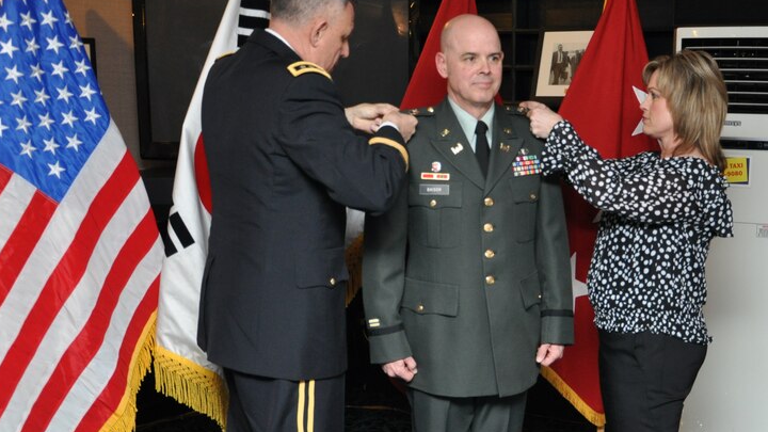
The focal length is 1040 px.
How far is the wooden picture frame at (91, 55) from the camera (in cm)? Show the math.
Endpoints: (83, 36), (97, 74)
Actual span ≈ 16.3 cm
Span in the image = sqrt((97 - 83)^2 + (74 - 36)^2) = 40 px
Depth = focal length * actual span / span in the image = 1040 * 16.3 / 40 = 423.8 cm
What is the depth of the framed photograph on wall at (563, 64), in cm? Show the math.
Endpoints: (568, 30), (557, 98)
Actual span ≈ 30.6 cm
Span in the image = sqrt((568 - 557)^2 + (98 - 30)^2) = 69 px
Depth = focal length * actual span / span in the image = 1040 * 30.6 / 69 = 461.2 cm
